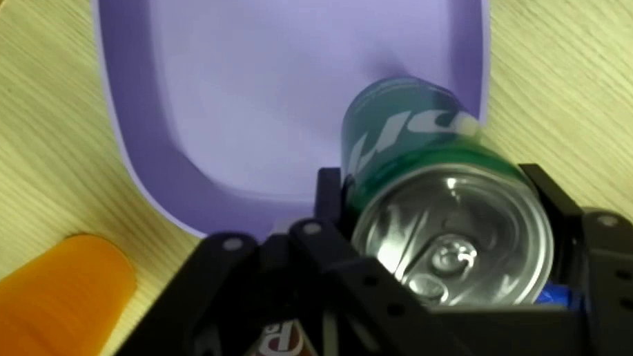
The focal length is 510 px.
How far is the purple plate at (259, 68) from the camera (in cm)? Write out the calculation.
Real size ≈ 18.9 cm
Opposite edges: (104, 68), (488, 68)
Size in the image = 488 − 104 = 384 px
Depth = focal length × real size ÷ size in the image = 510 × 18.9 ÷ 384 = 25.1 cm
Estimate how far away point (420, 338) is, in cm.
8.0
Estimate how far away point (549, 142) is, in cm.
26.4
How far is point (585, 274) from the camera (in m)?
0.102
